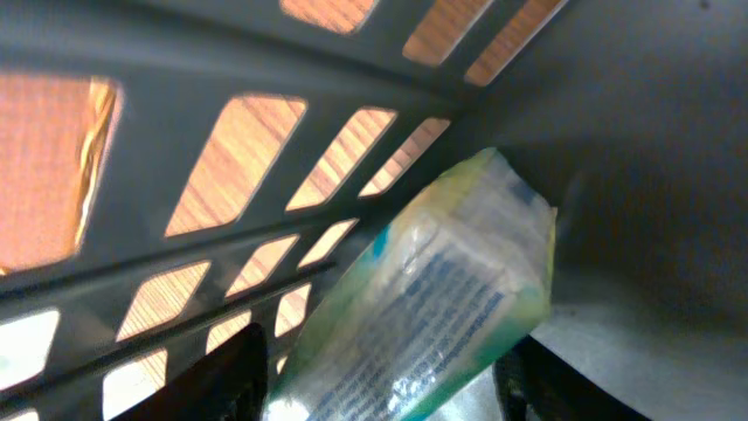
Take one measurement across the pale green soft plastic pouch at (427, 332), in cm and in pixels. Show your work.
Physical size ≈ 2.8 cm
Opposite edges: (356, 261), (472, 377)
Apparent size = √((472 − 356)² + (377 − 261)²) = 164 px
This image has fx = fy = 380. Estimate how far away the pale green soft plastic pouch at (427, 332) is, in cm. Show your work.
Distance from the camera = focal length × physical size / apparent size = 380 × 2.8 / 164 = 6.5 cm
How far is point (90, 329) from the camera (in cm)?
6.1
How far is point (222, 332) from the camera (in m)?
0.099
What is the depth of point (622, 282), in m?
0.094
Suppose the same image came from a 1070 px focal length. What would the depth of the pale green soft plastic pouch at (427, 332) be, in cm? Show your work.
Distance from the camera = focal length × physical size / apparent size = 1070 × 2.8 / 164 = 18.3 cm
